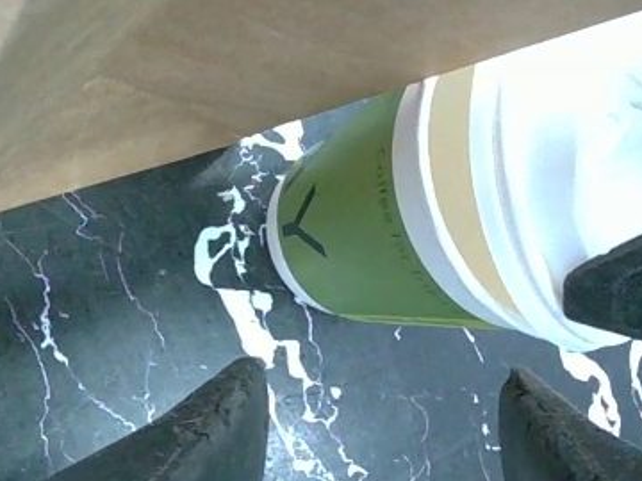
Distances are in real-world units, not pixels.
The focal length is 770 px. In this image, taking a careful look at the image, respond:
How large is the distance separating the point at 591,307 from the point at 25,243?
0.165 metres

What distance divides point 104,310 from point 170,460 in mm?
158

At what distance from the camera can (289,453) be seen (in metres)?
0.267

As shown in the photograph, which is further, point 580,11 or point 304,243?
point 304,243

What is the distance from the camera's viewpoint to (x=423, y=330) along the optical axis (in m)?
0.304

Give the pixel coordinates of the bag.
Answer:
[97,16]

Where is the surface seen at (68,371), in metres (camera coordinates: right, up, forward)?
(-0.075, -0.040, 0.237)

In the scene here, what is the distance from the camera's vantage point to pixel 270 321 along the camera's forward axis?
0.272 metres

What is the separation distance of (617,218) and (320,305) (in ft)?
0.413

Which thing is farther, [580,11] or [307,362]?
[307,362]

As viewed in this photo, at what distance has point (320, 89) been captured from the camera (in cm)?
19.3

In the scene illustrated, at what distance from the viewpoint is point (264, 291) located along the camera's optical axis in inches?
10.74

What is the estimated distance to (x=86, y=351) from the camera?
0.240 meters

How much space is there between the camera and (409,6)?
137 mm

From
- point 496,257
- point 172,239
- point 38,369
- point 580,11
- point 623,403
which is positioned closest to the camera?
point 580,11

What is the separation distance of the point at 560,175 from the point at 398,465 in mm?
162

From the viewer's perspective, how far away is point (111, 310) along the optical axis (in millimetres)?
246

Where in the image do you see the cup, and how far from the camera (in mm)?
(364, 239), 214 mm

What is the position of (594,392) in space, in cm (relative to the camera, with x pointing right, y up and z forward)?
(12.8, -7.1, 34.7)
